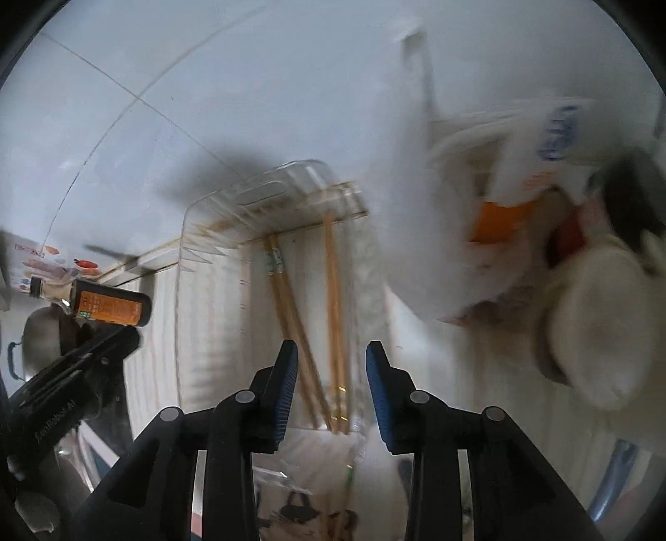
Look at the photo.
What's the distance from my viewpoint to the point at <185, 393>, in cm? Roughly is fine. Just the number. 30
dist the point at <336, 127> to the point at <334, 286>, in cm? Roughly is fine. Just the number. 15
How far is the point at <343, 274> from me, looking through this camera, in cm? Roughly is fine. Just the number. 25
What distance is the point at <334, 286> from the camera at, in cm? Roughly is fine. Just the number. 25
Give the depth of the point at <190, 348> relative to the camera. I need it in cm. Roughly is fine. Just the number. 31
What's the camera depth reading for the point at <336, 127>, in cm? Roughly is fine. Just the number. 14
